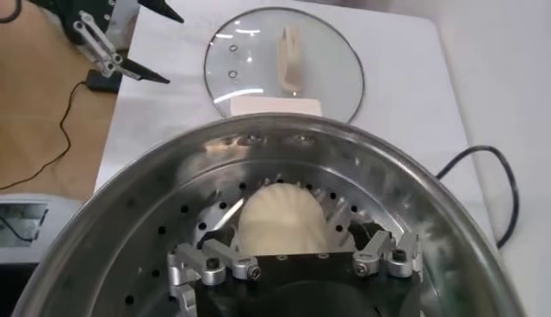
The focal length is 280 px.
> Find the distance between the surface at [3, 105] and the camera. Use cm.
118.2
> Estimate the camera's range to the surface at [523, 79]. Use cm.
40.7
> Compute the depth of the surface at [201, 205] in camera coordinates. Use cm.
26.1
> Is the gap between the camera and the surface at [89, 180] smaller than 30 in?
no
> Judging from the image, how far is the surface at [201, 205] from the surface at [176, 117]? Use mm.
225
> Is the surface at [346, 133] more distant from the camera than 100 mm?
yes
